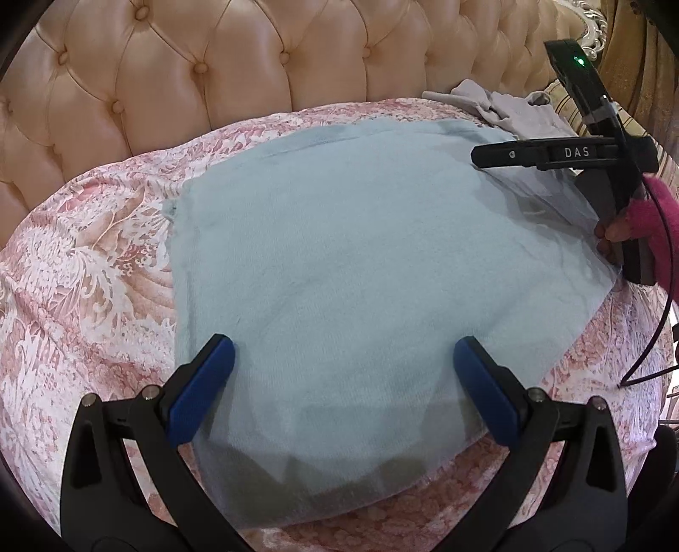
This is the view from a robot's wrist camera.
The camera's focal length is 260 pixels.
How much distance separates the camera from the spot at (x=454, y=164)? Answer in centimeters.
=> 20.2 centimeters.
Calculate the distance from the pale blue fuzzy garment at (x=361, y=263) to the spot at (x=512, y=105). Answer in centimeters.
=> 49.9 centimeters.
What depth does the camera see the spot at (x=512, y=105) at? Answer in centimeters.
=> 35.7 centimeters.
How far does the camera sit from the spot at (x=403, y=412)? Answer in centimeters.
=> 10.2 centimeters.
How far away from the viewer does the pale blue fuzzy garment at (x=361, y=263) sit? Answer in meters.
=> 0.145 meters.
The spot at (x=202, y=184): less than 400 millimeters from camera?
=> Yes.
